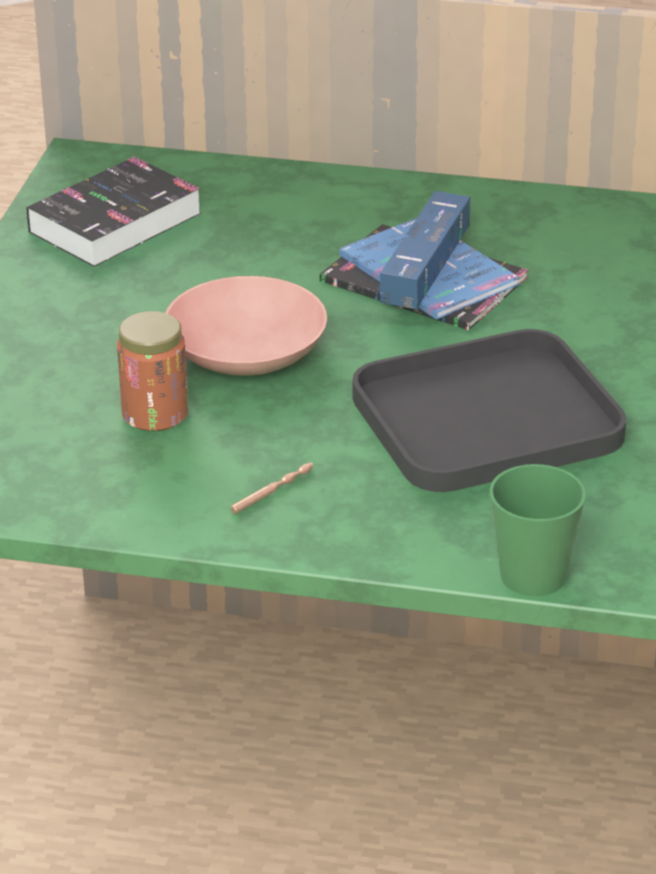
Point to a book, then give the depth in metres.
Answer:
(113, 211), 2.866 metres

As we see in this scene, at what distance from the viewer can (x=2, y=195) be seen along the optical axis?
4542 millimetres

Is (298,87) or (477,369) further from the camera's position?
(298,87)

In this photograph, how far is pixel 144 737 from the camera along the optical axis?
328.1 cm

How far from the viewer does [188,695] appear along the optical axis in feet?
11.003

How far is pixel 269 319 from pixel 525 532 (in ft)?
1.863

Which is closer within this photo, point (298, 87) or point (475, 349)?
point (475, 349)

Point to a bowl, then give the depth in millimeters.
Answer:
(248, 323), 2711 millimeters

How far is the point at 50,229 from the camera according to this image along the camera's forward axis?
286.3 cm

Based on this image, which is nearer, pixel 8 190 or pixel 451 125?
pixel 451 125

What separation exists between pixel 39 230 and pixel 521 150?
606 mm

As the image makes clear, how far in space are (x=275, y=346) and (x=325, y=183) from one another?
0.386m

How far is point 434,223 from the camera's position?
2788mm

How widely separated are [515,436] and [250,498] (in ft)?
0.987

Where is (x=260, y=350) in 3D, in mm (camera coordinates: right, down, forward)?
(-76, -97, 2668)

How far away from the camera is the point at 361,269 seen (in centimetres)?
279.9

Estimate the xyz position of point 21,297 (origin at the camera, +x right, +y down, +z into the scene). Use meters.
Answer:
(-0.357, -0.163, 2.773)

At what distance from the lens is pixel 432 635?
11.298 feet

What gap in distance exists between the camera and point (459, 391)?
259.9cm
